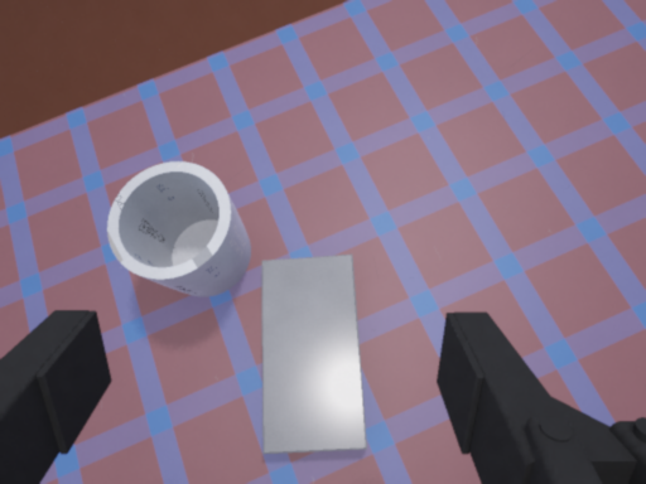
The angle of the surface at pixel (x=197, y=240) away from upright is 90 degrees.
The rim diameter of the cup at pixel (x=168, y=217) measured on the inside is 1.8 inches.
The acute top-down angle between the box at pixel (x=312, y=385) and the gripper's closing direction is 87 degrees.
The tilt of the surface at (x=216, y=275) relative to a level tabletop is 86 degrees.
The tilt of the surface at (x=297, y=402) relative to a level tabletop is 0 degrees.
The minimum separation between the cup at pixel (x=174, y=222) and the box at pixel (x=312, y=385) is 0.3 inches.
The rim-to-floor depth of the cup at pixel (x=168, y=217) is 2.1 inches.
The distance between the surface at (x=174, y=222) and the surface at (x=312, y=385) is 4.5 inches.
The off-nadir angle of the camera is 19 degrees.
